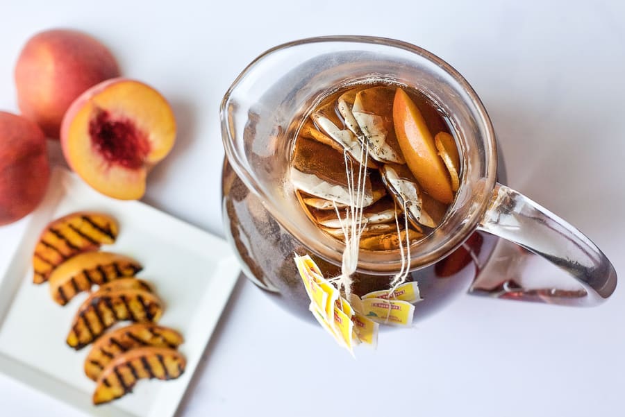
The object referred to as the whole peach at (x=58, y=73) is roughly 0.070 m long.
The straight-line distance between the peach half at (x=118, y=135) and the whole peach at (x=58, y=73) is 0.057 m.
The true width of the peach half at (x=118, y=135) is 0.071 m.
